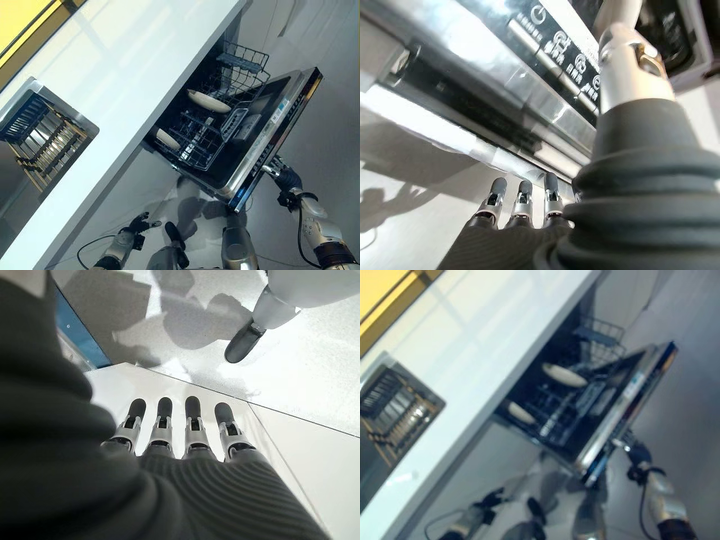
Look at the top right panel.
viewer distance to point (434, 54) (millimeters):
92
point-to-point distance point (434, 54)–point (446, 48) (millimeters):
8
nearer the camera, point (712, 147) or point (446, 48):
point (446, 48)
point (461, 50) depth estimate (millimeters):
95
